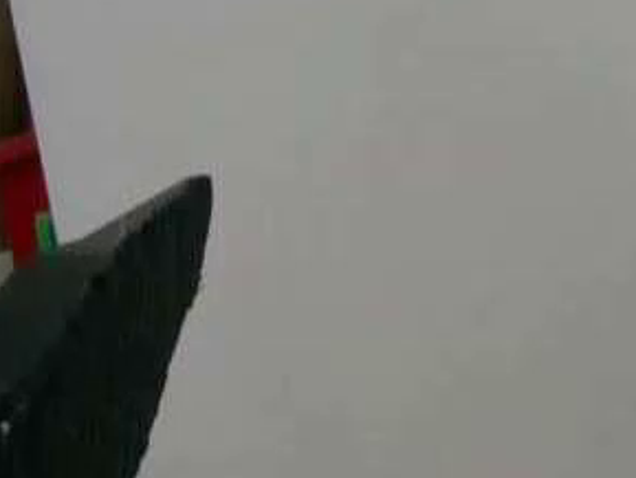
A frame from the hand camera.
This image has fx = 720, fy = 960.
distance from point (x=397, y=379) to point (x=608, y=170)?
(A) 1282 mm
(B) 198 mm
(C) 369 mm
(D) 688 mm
B
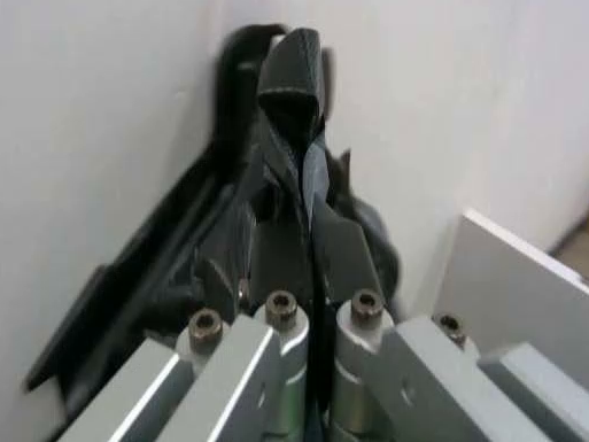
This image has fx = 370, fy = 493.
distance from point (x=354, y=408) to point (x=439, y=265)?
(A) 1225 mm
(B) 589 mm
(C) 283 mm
B
